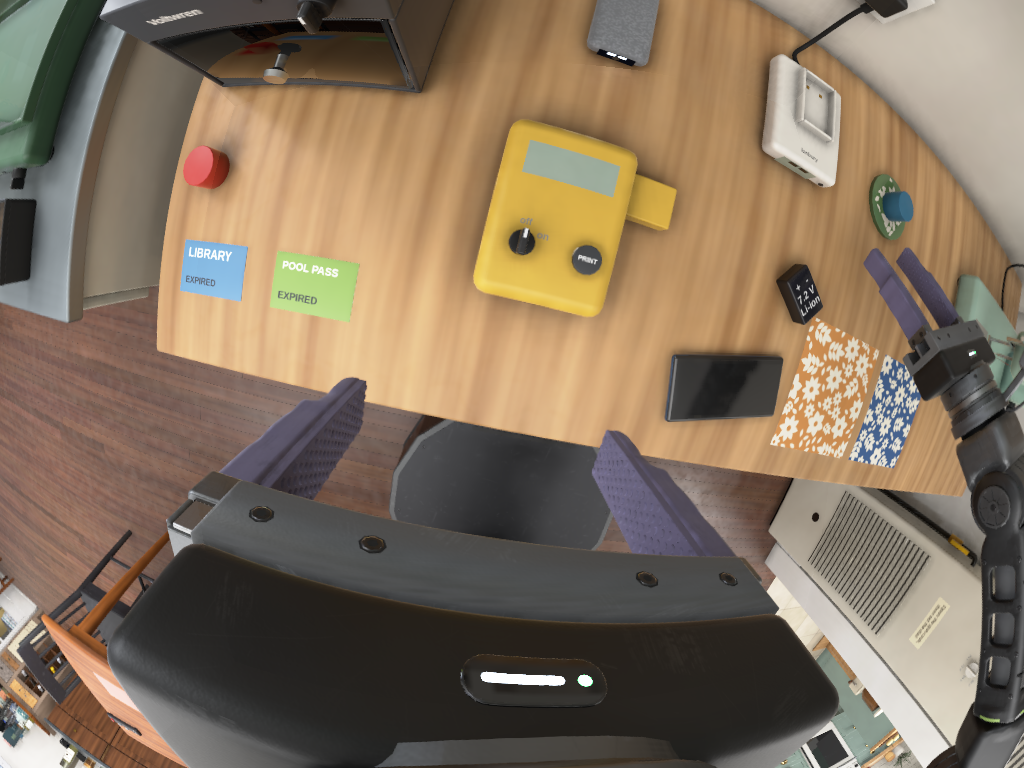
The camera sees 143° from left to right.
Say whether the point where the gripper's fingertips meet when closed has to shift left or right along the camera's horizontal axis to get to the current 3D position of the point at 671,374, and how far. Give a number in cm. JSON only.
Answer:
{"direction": "right", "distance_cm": 16.8}

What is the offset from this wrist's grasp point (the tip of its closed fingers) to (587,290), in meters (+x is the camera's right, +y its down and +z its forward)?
(0.073, -0.095, 0.134)

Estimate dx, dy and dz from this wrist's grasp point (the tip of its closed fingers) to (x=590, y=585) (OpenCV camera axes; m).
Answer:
(0.026, 0.014, -0.119)

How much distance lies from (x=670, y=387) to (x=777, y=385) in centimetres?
13.9

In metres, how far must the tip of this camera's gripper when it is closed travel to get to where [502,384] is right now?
0.19

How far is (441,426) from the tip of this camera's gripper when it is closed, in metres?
0.76

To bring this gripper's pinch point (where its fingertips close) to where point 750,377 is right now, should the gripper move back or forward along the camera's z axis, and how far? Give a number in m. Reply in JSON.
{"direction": "forward", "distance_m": 0.200}

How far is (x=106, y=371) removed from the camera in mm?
1040

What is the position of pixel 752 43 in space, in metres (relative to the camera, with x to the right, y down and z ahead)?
(0.266, -0.377, 0.286)

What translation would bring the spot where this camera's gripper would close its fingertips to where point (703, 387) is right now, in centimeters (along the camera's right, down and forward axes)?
(20.5, -1.7, 19.9)

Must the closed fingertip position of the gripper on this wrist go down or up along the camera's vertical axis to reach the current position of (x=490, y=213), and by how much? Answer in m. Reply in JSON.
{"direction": "up", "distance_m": 0.154}

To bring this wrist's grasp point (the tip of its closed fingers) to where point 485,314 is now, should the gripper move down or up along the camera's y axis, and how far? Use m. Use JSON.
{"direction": "up", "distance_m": 0.082}

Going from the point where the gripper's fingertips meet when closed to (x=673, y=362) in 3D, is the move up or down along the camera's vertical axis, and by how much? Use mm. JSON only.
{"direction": "up", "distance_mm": 42}

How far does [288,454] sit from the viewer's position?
10.0 centimetres

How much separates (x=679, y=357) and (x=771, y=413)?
0.15m

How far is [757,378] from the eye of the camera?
0.39m

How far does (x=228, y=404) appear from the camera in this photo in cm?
112.2

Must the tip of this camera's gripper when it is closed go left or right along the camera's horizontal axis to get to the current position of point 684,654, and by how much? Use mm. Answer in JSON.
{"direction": "right", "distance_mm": 39}

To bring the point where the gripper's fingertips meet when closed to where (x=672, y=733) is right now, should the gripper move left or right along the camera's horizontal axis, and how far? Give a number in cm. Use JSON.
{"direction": "right", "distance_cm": 3.3}

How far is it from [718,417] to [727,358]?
0.06 metres
